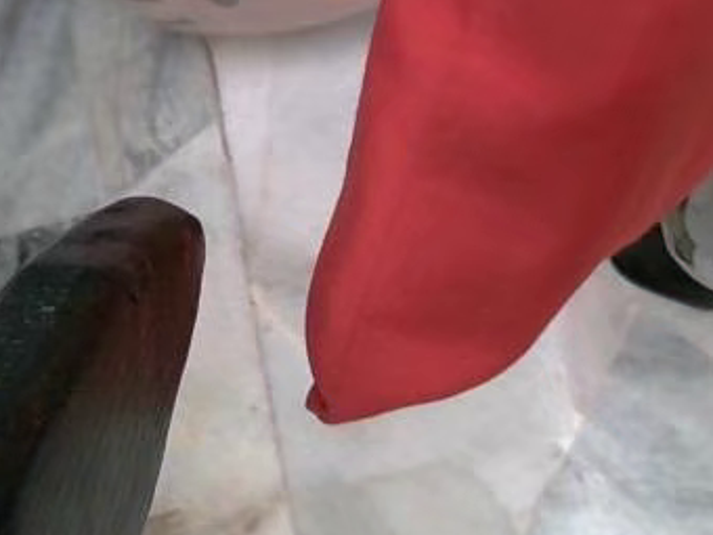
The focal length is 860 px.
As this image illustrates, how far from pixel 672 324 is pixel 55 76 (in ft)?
2.027

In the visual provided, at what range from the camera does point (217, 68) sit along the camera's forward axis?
2.595ft

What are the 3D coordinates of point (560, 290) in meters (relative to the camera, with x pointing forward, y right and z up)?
(0.126, 0.030, -0.003)

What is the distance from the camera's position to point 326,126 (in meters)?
0.759

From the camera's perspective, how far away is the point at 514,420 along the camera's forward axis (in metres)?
0.686

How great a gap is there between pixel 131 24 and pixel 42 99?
0.117 meters

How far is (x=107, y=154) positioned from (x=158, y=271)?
2.550ft

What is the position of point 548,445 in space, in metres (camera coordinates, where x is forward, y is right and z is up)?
(0.677, 0.152, -0.140)

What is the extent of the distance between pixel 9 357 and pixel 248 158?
2.379 feet

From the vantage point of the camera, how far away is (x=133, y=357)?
78 millimetres

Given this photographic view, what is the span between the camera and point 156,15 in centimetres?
72.2

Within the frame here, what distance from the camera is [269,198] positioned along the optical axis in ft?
2.538

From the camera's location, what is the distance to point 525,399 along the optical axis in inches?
26.91

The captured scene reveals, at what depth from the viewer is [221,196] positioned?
0.788 m

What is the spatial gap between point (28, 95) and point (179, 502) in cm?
41.8

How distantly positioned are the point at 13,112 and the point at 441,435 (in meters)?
0.522

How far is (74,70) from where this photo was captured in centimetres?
83.7

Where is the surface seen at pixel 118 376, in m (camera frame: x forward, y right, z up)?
(0.075, -0.020, -0.009)
